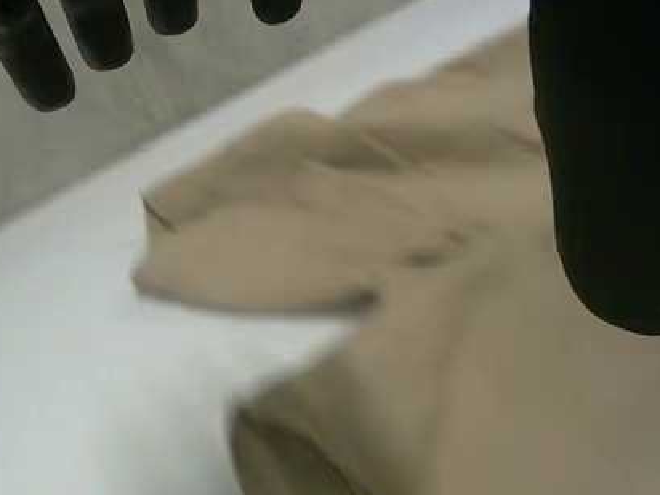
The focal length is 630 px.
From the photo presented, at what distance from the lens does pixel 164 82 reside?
76.8cm

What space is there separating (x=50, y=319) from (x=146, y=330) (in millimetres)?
113

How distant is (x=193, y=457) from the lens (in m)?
0.343

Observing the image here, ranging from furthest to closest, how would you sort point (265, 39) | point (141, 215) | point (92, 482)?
point (265, 39) → point (141, 215) → point (92, 482)

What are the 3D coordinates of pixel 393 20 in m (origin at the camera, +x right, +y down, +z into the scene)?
(0.087, -0.317, 0.874)

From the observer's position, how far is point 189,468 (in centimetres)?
33.7

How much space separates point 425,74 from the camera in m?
0.634

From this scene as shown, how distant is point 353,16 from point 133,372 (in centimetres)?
64.1

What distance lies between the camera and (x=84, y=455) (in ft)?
1.202

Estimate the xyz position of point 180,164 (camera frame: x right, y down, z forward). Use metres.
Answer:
(-0.168, -0.093, 0.692)

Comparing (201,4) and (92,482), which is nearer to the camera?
(92,482)

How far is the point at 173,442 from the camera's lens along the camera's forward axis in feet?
1.166

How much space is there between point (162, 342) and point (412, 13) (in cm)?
62.4

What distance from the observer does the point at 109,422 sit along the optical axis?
1.258 ft

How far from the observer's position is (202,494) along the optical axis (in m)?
0.322

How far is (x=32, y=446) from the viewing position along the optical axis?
0.388 metres

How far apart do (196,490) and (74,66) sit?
0.556 metres

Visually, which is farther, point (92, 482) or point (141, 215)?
point (141, 215)

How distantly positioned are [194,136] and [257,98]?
0.100 metres

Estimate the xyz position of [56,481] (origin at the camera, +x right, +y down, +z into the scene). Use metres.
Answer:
(-0.159, 0.136, 0.358)

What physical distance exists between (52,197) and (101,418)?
43.0 cm

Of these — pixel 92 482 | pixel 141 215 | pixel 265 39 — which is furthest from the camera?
pixel 265 39
